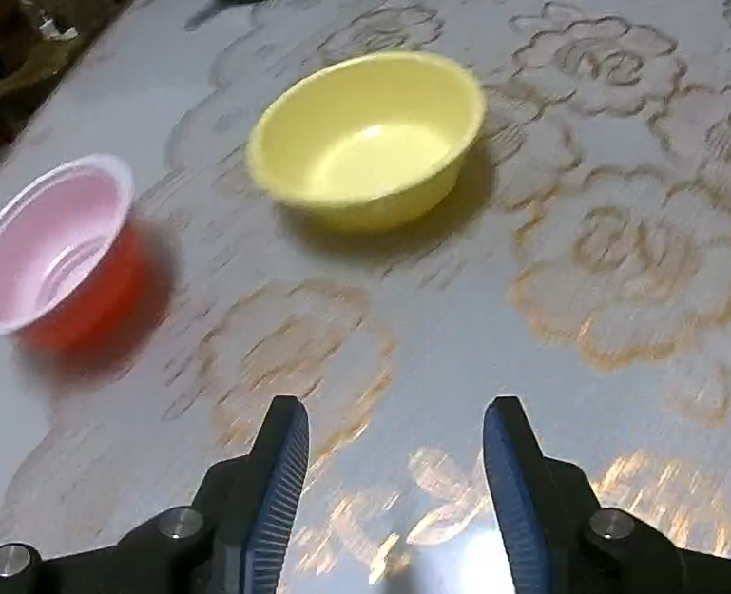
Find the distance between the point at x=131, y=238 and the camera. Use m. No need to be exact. Maybe 0.27 m.
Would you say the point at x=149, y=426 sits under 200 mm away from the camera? Nope.
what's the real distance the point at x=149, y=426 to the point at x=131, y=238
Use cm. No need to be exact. That's roughly 9 cm.
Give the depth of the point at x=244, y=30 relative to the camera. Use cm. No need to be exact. Roughly 46 cm.
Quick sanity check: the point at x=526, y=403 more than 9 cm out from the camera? Yep.
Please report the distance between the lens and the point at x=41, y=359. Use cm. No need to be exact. Maybe 29 cm.
